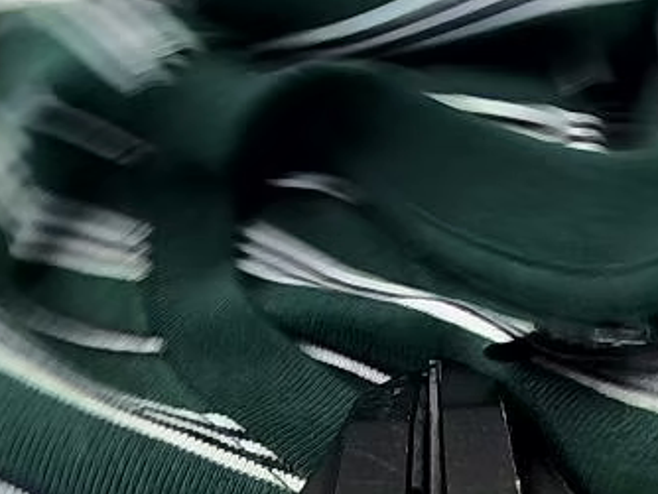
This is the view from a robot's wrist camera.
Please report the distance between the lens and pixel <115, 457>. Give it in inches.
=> ~3.5 inches
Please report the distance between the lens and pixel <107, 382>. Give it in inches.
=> ~4.1 inches
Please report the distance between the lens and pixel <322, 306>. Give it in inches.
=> ~4.0 inches
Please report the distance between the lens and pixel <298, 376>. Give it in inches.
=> ~3.8 inches
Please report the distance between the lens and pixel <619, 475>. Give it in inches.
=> ~2.6 inches
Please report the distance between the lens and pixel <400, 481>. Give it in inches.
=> ~2.5 inches
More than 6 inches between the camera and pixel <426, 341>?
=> no
